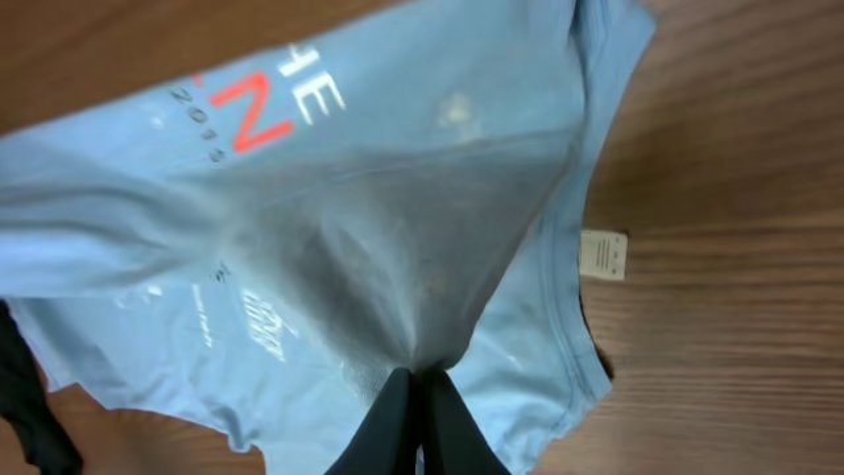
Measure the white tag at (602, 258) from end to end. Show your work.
Physical size ≈ 2.6 cm
Edge pixels: (600, 277), (605, 231)
Size in pixels = √((605 - 600)² + (277 - 231)²) = 46 px
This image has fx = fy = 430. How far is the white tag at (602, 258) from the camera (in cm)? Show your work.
Depth = focal length × physical size / size in pixels = 430 × 2.6 / 46 = 24.3 cm
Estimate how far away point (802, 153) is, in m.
0.183
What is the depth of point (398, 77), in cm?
24.4
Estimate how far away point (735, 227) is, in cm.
20.1
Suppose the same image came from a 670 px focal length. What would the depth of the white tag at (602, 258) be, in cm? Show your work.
Depth = focal length × physical size / size in pixels = 670 × 2.6 / 46 = 37.9 cm
